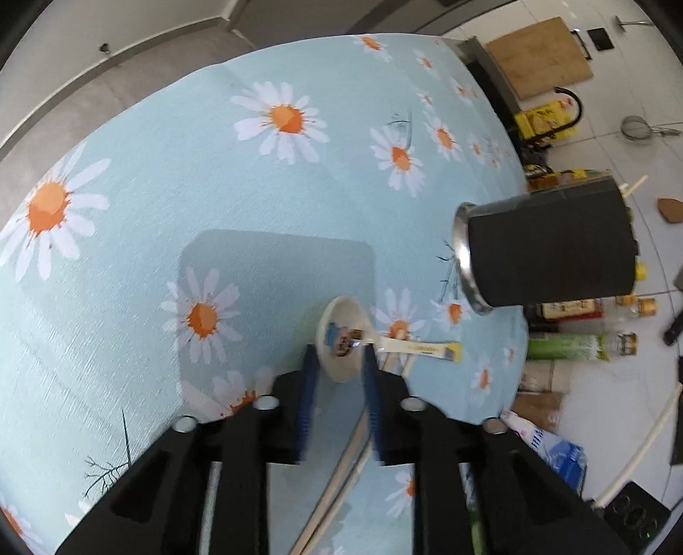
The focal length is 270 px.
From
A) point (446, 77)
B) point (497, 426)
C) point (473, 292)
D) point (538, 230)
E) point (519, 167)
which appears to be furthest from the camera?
point (519, 167)

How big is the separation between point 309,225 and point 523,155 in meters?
0.836

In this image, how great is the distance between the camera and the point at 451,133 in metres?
0.272

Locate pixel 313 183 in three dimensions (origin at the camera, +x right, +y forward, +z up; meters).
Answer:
(-0.015, 0.142, 0.051)

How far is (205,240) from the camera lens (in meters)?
0.104

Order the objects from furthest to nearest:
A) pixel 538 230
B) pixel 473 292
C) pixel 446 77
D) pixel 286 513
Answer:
pixel 446 77
pixel 473 292
pixel 538 230
pixel 286 513

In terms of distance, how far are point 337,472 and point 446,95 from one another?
432mm

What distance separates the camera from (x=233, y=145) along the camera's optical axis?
0.377 ft

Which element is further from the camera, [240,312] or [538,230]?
[538,230]

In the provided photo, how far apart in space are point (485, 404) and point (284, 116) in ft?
1.066

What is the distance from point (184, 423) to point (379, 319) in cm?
12.0

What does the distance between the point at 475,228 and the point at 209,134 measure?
0.718 ft

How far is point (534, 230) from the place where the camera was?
175mm

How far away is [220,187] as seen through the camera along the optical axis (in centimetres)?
11.0

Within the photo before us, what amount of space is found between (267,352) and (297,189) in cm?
8.3

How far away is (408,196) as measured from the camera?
0.636ft

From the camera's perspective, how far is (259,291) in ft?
0.385

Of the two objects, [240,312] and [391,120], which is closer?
[240,312]

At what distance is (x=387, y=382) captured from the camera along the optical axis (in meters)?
0.094

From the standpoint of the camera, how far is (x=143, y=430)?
0.075 meters

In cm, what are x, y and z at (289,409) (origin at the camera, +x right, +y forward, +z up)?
(-1.7, 7.9, -4.3)

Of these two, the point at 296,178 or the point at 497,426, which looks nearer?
the point at 497,426

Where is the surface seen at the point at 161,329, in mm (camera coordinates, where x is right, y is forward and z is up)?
(-71, 89, -20)
